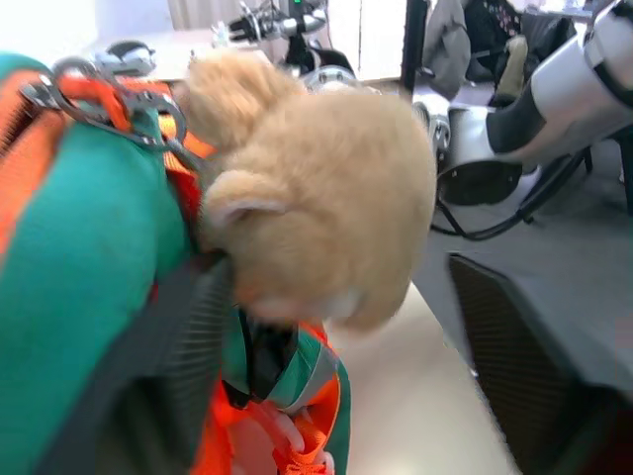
Of the two, the surface at (367, 199) and the surface at (113, 350), which one is farther back? Answer: The surface at (367, 199)
If I'm looking through this camera, how far away is the surface at (100, 314), in cm? Answer: ~7.7 cm
By what amount is the surface at (296, 447) deeper than the surface at (248, 164), in cm? Answer: ~10.3 cm
How far into the scene is the surface at (222, 192), counting from the camera, in cm? Answer: ~9.8 cm
